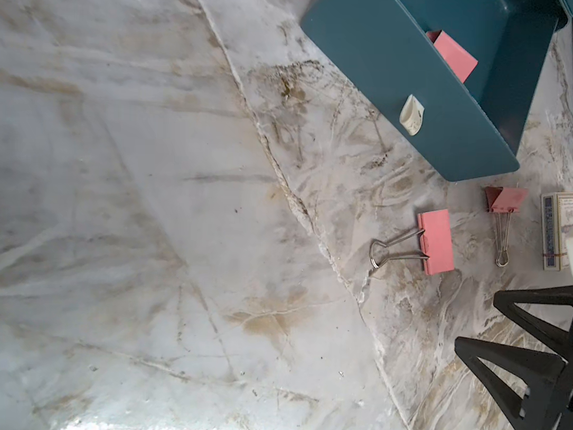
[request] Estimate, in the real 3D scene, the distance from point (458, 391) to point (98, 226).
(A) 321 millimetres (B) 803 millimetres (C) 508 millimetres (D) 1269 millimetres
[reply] A
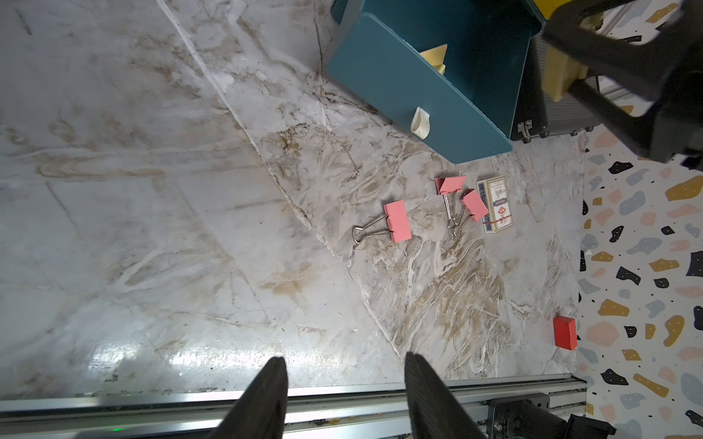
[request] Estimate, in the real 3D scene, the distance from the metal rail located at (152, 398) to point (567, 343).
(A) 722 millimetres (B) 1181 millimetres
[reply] A
